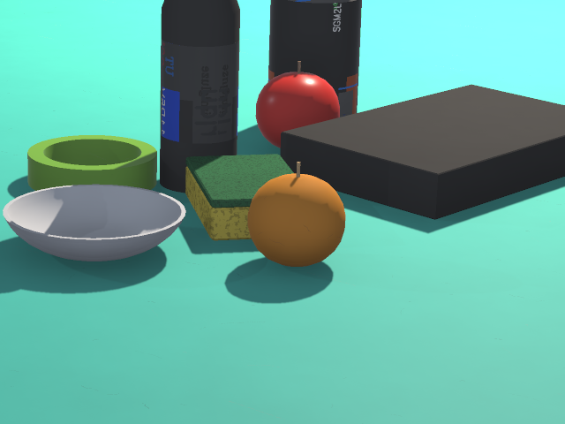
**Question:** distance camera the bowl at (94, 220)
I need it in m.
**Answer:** Around 1.24 meters.

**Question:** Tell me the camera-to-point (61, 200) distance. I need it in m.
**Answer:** Around 1.24 meters.

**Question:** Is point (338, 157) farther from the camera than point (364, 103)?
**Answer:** No.

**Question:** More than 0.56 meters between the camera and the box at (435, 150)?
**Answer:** Yes.

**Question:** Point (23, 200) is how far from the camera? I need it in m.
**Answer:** Around 1.22 meters.

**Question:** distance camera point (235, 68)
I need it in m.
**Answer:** Around 1.32 meters.

